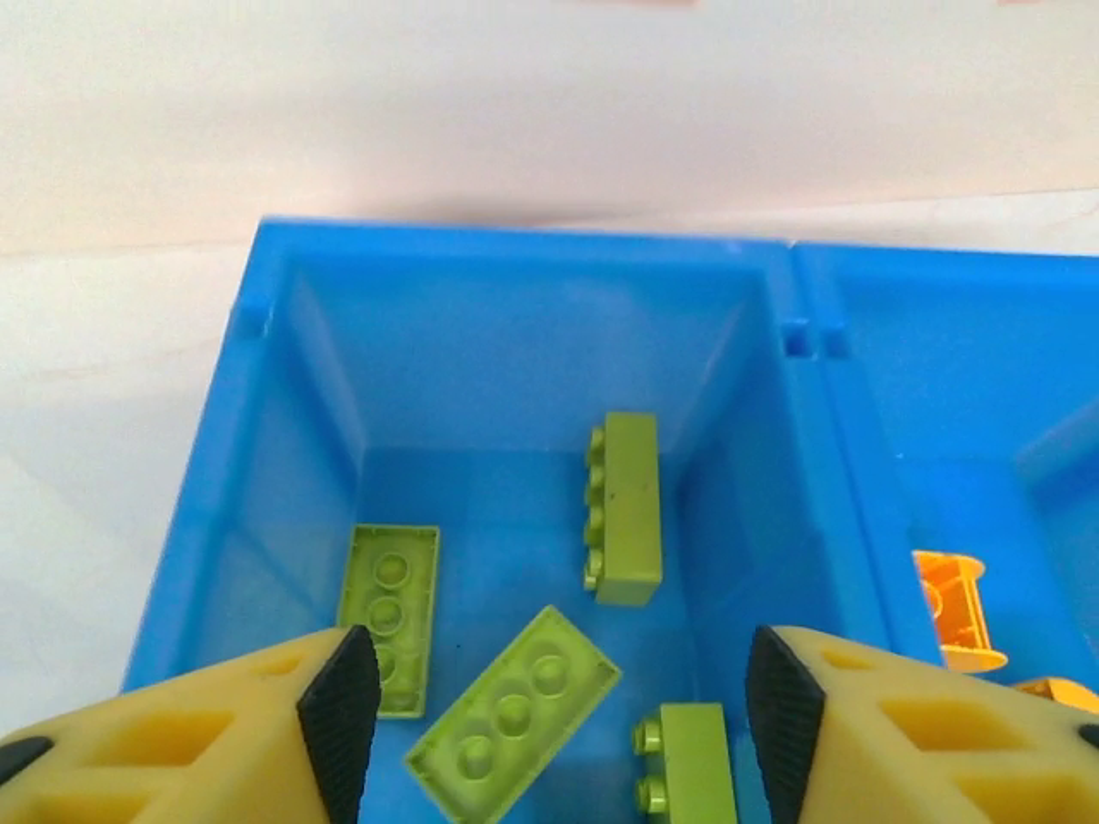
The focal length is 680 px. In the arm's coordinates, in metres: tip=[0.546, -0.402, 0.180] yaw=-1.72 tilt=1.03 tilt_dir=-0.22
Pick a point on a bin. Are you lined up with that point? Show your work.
Bin: pixel (517, 241)
Spot straight below the gripper: (515, 758)
Gap right in the picture ≈ -0.006 m
Gap up in the picture ≈ 0.122 m
Picture right, in the arm's axes = (cos(yaw), sin(yaw)) = (cos(-1.72), sin(-1.72)) = (-0.149, -0.989)
Picture up, in the arm's axes = (-sin(yaw), cos(yaw)) = (0.989, -0.149)
Move = gap right · picture right + gap up · picture up = -0.006 · (-0.149, -0.989) + 0.122 · (0.989, -0.149) = (0.122, -0.012) m
Goal = tip + move = (0.546, -0.402) + (0.122, -0.012) = (0.668, -0.414) m
Length of the move = √(0.122² + (-0.012)²) = 0.123 m
Lined up (within 0.02 m)? 0.123 ≥ 0.02, so no
